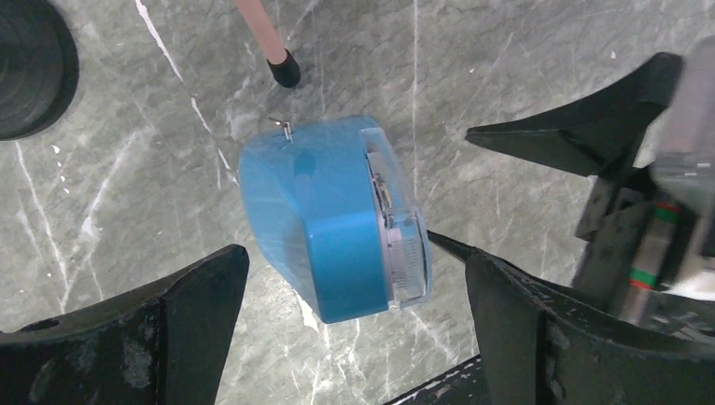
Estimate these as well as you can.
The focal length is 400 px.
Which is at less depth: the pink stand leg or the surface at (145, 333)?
That would be the surface at (145, 333).
